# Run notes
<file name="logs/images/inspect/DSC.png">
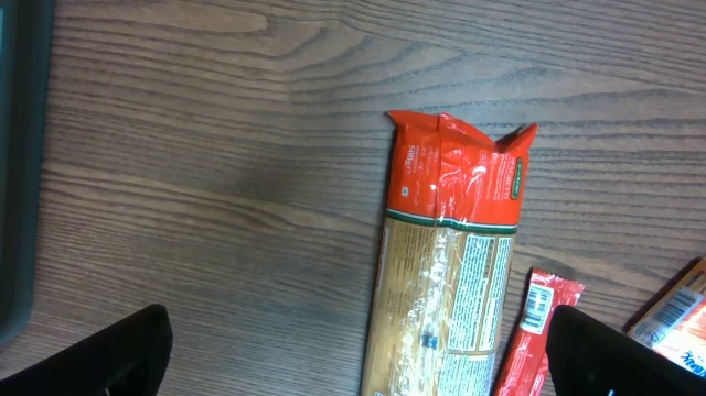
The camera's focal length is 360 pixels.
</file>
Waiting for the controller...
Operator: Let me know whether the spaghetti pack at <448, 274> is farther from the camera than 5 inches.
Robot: yep
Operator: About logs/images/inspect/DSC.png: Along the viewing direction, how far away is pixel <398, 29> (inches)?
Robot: 9.2 inches
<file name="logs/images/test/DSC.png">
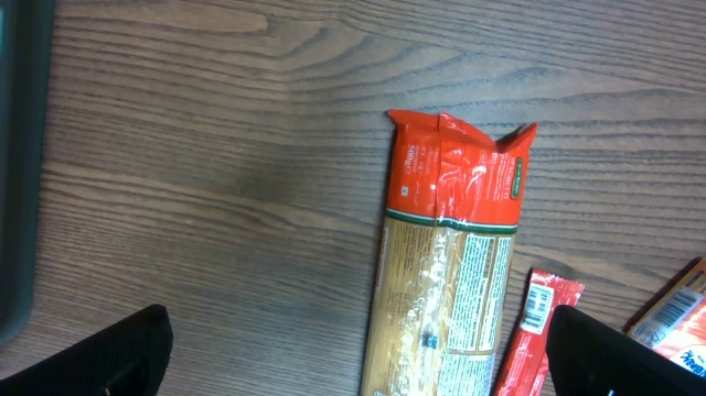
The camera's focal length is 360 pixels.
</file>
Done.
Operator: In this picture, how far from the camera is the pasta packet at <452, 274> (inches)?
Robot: 8.4 inches
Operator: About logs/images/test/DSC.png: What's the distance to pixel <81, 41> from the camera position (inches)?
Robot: 9.4 inches
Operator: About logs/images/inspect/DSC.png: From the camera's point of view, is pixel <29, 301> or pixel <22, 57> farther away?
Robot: pixel <29, 301>
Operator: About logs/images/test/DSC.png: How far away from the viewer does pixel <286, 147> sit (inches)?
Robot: 9.6 inches
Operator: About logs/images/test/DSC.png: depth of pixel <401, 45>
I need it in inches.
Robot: 9.2 inches
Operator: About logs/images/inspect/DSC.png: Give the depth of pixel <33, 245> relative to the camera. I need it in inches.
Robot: 10.1 inches
